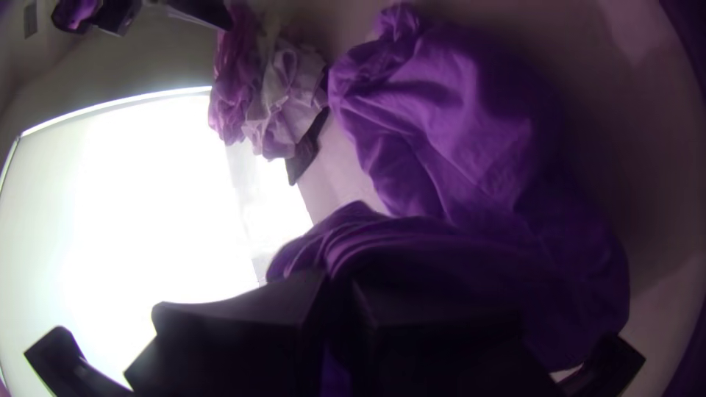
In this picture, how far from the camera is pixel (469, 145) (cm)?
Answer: Maybe 15.9 cm.
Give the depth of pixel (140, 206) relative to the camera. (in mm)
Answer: It's roughly 540 mm from the lens.
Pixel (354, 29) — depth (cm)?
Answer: About 30.5 cm.
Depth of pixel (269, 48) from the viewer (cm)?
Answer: 38.3 cm, roughly.
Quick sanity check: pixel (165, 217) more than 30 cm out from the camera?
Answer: Yep
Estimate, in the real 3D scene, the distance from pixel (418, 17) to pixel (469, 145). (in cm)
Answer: Approximately 13.7 cm.
